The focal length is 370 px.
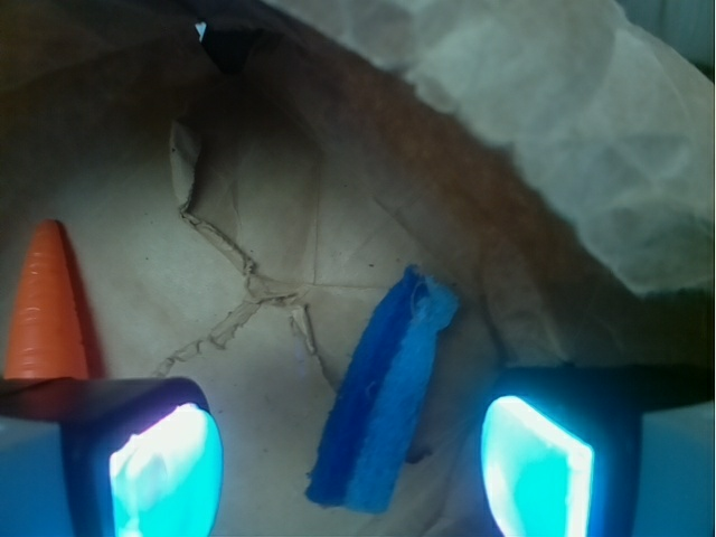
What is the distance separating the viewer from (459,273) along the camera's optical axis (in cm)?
13.2

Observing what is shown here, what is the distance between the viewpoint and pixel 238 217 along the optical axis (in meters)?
0.13

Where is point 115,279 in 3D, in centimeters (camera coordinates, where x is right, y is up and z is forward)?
(-8.1, -0.2, 13.1)

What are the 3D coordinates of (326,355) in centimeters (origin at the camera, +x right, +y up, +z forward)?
(-0.5, -2.9, 13.1)

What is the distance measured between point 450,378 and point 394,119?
9.2 centimetres

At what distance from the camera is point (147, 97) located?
0.13 metres

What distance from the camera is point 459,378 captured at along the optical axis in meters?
0.13

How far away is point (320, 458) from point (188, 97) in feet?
0.42

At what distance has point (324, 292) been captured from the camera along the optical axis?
0.13 metres

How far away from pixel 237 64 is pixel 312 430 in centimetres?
13.1

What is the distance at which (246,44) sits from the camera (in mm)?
119

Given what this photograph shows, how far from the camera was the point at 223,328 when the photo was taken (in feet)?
0.43

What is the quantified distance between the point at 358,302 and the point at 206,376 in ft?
0.20

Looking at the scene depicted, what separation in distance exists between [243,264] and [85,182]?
65mm

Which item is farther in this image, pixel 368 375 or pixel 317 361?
pixel 317 361

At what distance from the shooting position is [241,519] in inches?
4.95

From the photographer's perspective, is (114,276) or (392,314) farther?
(114,276)

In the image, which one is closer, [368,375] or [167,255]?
[368,375]

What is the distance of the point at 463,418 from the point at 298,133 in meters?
0.12

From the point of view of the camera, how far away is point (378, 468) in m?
0.10

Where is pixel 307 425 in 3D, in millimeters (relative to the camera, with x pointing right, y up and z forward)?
(-12, -54, 130)
